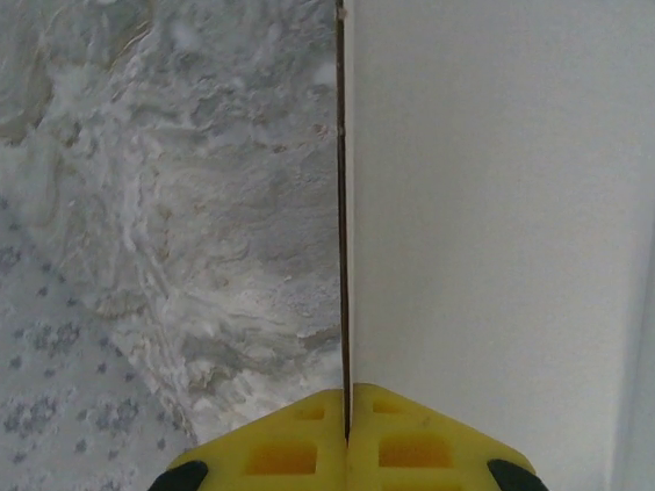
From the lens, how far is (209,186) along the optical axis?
12.77 inches

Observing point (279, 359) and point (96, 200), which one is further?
point (96, 200)

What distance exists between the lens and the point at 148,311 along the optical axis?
45.1 centimetres

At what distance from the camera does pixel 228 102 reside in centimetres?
28.2

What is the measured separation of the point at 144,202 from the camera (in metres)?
0.376

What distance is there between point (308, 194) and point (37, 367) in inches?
16.70

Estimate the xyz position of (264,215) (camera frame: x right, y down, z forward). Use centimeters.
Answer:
(-4.2, -2.0, 30.6)

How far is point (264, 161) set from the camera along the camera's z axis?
0.941 feet

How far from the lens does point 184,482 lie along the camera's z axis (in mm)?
62

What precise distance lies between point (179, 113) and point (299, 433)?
0.921ft

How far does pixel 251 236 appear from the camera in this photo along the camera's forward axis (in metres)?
0.323

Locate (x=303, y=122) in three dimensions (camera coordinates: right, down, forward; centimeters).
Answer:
(-1.3, -7.0, 25.8)

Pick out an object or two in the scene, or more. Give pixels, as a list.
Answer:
- paper box (502, 215)

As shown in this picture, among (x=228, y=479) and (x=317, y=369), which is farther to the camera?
(x=317, y=369)

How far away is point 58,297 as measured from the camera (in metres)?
0.558

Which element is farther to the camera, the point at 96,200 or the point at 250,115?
the point at 96,200

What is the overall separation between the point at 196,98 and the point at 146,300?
22.8 cm

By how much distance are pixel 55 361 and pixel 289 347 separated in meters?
0.335
